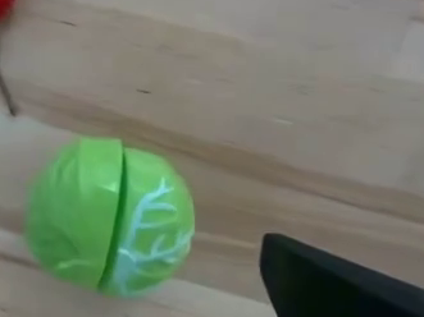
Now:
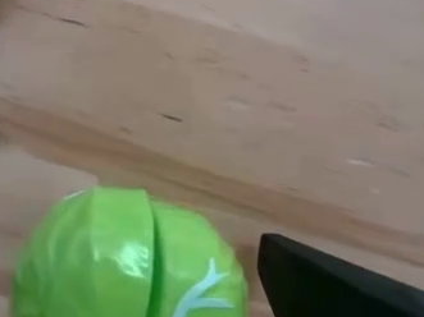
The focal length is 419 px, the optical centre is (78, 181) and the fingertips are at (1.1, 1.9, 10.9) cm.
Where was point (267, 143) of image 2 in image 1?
[214, 108]
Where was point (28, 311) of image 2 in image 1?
[36, 218]
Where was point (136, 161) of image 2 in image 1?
[118, 125]
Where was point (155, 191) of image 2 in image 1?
[133, 144]
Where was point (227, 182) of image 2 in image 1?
[187, 139]
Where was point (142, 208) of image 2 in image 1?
[116, 149]
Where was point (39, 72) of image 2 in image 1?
[45, 60]
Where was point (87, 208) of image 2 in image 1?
[77, 149]
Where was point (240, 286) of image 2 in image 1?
[182, 197]
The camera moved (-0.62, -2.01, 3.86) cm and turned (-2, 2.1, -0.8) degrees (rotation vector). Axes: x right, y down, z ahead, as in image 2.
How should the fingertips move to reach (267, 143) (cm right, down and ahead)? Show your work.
In image 1: (214, 108)
Lens distortion: small
Without the rotation = (214, 108) rotated by (2, -2.1, 0.8) degrees = (199, 96)
Parallax in x = 199 - 267 = -68 px
Pixels from centre = 199 - 78 = 121 px
Depth = (focal length * move right - pixels from centre * move ahead) / parallax = (419 * (-0.62) - 121 * 3.86) / (-68) = (-259.78 - 467.06) / (-68) = -726.84 / (-68) = 10.7 cm
Right of the camera = (x - centre x) * depth / focal length = (267 - 78) * 10.7 / 419 = 4.8 cm
Down from the camera = (y - centre y) * depth / focal length = (143 - 181) * 10.7 / 419 = -1.0 cm
Offset = (right, down, depth) - fingertips = (4.8, -1.0, 10.7) - (1.1, 1.9, 10.9) = (3.7, -2.9, -0.2) cm
Between the fingers? no
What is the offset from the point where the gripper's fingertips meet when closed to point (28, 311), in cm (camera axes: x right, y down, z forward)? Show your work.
In image 1: (36, 218)
Lens distortion: small
Without the rotation = (36, 218) rotated by (2, -2.1, 0.8) degrees = (20, 203)
Parallax in y = 203 - 311 = -108 px
Pixels from centre = 203 - 181 = 22 px
Depth = (focal length * move down - pixels from centre * move ahead) / parallax = (419 * (-2.01) - 22 * 3.86) / (-108) = (-842.19 - 84.92) / (-108) = -927.11 / (-108) = 8.6 cm
Right of the camera = (x - centre x) * depth / focal length = (28 - 78) * 8.6 / 419 = -1.0 cm
Down from the camera = (y - centre y) * depth / focal length = (311 - 181) * 8.6 / 419 = 2.7 cm
Offset = (right, down, depth) - fingertips = (-1.0, 2.7, 8.6) - (1.1, 1.9, 10.9) = (-2.1, 0.8, -2.3) cm
Between the fingers? maybe
